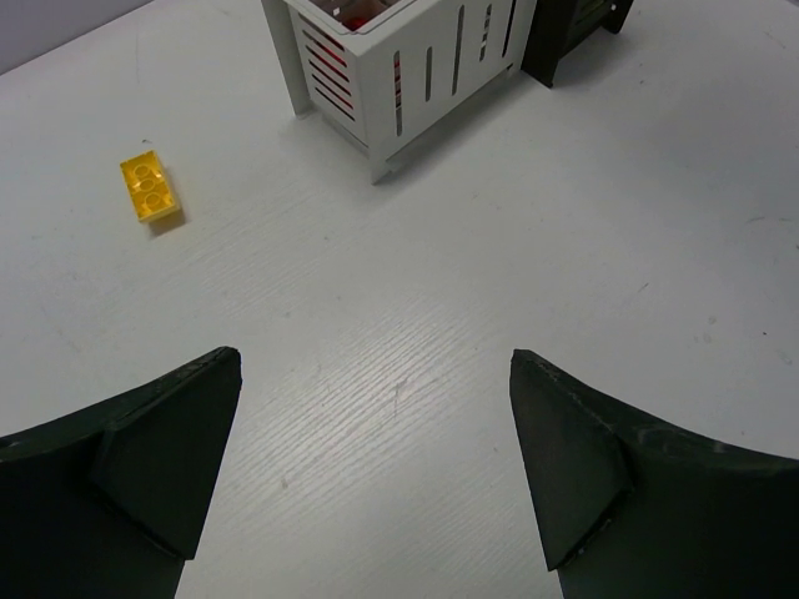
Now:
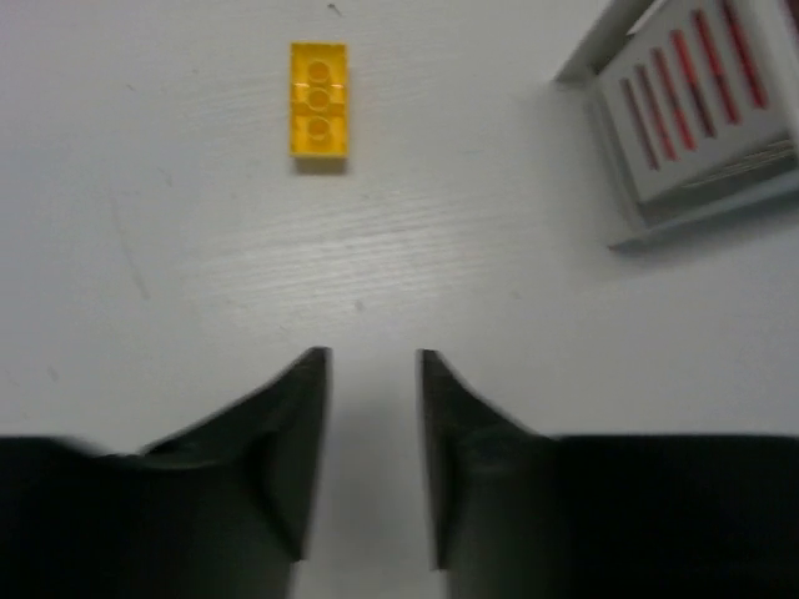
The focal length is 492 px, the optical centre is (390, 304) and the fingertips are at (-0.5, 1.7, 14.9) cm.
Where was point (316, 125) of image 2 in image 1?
[151, 198]
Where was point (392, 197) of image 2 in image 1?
[222, 221]
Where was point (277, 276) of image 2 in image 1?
[165, 302]
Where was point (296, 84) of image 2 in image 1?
[130, 183]
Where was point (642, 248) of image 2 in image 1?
[394, 176]
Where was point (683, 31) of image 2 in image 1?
[307, 42]
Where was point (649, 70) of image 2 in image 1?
[315, 73]
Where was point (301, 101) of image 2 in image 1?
[137, 191]
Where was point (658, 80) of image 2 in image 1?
[321, 73]
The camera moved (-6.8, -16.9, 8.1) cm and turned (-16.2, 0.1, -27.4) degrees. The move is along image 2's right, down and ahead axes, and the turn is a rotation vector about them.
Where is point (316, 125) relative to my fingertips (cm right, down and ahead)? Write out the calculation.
Match in image 1: (151, 198)
Lens distortion: small
Corrected for the turn = (151, 198) rotated by (16.2, -0.1, 27.4) degrees = (238, -76)
Parallax in y = -76 − 125 = -201 px
Pixels from centre = -76 − 304 = -380 px
Depth = (focal length × move down − pixels from centre × move ahead) / parallax = (492 × (-16.9) − (-380) × 8.1) / (-201) = (-8314.8 − (-3078)) / (-201) = -5236.8 / (-201) = 26.1 cm
Right of the camera = (x − centre x) × depth / focal length = (316 − 390) × 26.1 / 492 = -3.9 cm
Down from the camera = (y − centre y) × depth / focal length = (125 − 304) × 26.1 / 492 = -9.5 cm
Offset = (right, down, depth) − fingertips = (-3.9, -9.5, 26.1) − (-0.5, 1.7, 14.9) = (-3.4, -11.2, 11.2) cm
Would closing now pinch that exact spot? no
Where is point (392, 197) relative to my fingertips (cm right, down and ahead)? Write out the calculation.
Match in image 1: (222, 221)
Lens distortion: small
Corrected for the turn = (222, 221) rotated by (16.2, -0.1, 27.4) degrees = (300, -9)
Parallax in y = -9 − 197 = -206 px
Pixels from centre = -9 − 304 = -313 px
Depth = (focal length × move down − pixels from centre × move ahead) / parallax = (492 × (-16.9) − (-313) × 8.1) / (-206) = (-8314.8 − (-2535.3)) / (-206) = -5779.5 / (-206) = 28.1 cm
Right of the camera = (x − centre x) × depth / focal length = (392 − 390) × 28.1 / 492 = 0.1 cm
Down from the camera = (y − centre y) × depth / focal length = (197 − 304) × 28.1 / 492 = -6.1 cm
Offset = (right, down, depth) − fingertips = (0.1, -6.1, 28.1) − (-0.5, 1.7, 14.9) = (0.6, -7.8, 13.2) cm
Would closing now pinch that exact spot? no
